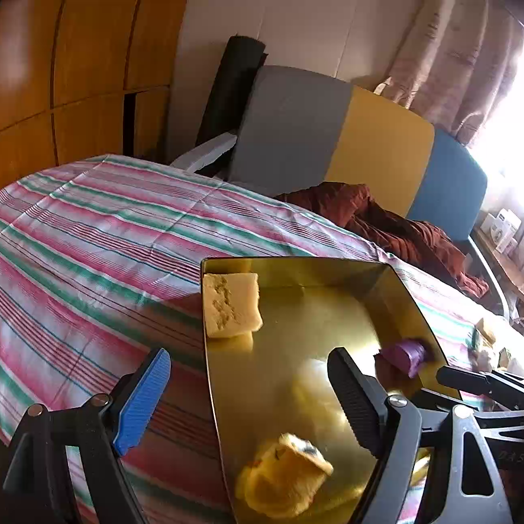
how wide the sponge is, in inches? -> 2.3 inches.
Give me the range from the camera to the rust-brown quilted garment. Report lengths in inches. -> 21.4 inches.
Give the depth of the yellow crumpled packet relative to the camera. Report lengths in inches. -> 4.7 inches.
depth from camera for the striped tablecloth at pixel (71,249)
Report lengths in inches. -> 11.8 inches.
